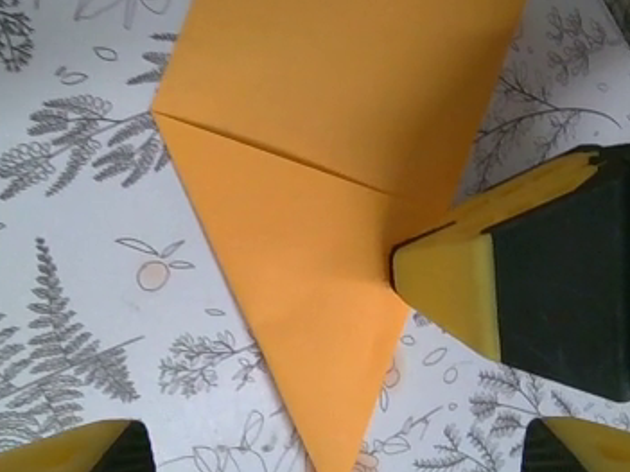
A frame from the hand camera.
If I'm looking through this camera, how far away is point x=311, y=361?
21.5 cm
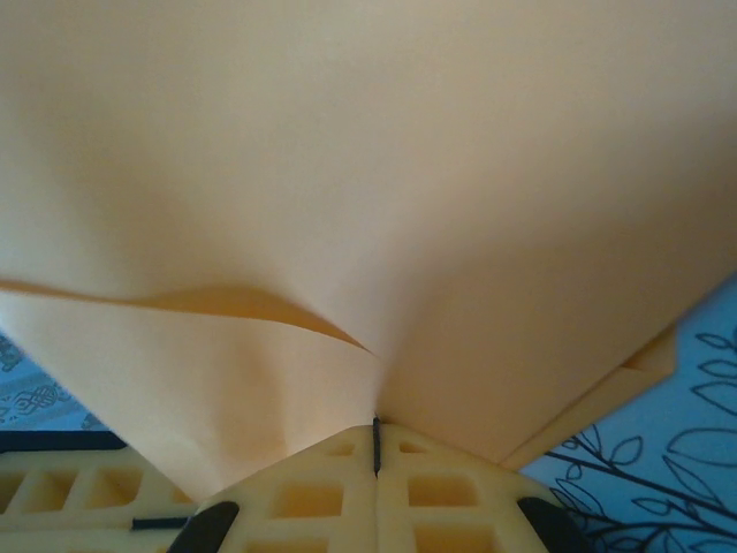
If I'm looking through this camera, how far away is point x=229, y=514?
6.1 cm
